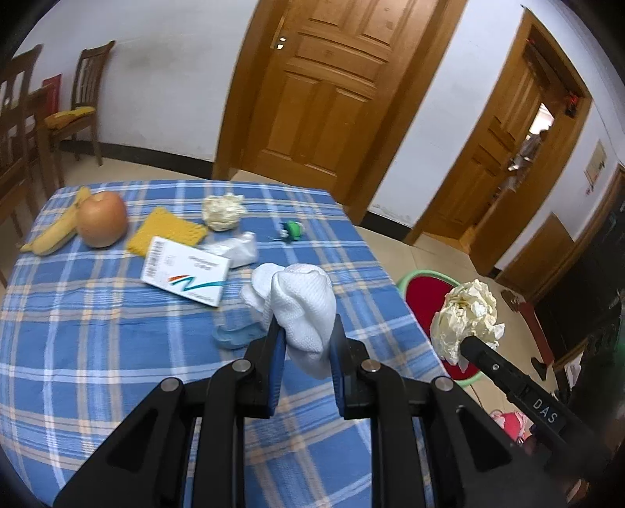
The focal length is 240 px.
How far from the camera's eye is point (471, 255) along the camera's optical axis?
1.902 metres

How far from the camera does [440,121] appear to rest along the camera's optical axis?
100.8 centimetres

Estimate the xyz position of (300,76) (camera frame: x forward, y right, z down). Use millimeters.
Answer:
(1115, -53, -1079)

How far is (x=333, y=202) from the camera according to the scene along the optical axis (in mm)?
474

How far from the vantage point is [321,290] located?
10.0 cm

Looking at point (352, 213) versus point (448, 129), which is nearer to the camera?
point (448, 129)

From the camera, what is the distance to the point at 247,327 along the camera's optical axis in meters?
0.218

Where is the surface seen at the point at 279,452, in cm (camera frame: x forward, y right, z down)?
(14.9, -2.5, 16.0)

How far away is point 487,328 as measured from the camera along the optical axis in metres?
0.143

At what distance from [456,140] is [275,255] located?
1.337m

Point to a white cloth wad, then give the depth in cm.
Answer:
[301, 305], 9.8 cm

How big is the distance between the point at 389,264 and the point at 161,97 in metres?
1.716

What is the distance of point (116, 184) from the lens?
0.294 meters

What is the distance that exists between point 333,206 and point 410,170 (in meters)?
1.030

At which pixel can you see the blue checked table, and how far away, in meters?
(117, 313), 0.177 meters

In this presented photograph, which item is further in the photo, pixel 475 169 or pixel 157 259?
pixel 475 169

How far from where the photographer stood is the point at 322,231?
384 mm

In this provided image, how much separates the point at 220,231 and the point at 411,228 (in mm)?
1449

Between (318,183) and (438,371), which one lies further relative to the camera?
(318,183)
